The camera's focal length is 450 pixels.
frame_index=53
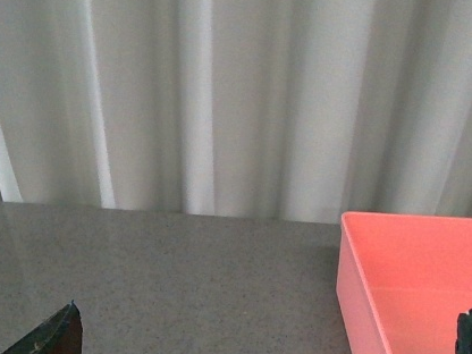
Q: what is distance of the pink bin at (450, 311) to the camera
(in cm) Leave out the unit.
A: 52.4
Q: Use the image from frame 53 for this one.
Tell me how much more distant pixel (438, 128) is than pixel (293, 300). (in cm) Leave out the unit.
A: 8.5
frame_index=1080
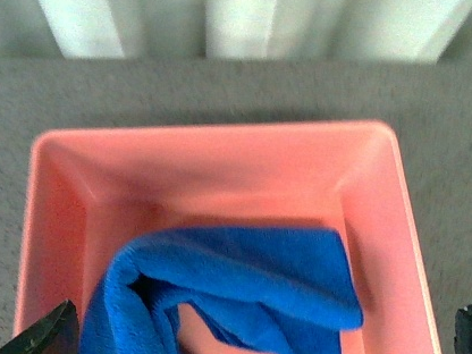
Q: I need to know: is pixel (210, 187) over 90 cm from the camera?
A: no
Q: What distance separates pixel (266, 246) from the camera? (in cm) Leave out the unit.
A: 37.0
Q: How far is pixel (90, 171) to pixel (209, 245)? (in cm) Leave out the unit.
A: 11.0
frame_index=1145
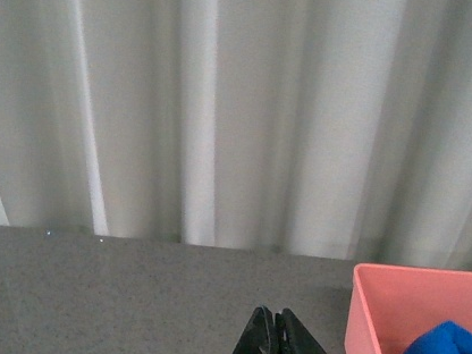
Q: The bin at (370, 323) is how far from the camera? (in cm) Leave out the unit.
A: 40.0
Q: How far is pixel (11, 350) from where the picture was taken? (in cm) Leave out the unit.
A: 46.1
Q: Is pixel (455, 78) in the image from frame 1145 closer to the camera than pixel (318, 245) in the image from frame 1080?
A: no
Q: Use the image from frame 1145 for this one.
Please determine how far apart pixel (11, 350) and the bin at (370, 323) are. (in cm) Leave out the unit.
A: 37.0
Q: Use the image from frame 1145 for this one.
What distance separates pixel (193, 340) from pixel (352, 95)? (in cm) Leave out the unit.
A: 33.7
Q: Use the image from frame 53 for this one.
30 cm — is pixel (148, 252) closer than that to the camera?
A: no
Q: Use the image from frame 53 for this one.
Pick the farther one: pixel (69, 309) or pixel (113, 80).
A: pixel (113, 80)
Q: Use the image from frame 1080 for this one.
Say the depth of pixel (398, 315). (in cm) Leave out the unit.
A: 30.4
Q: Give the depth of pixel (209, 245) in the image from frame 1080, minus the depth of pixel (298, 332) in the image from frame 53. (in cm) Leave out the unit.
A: -11.3
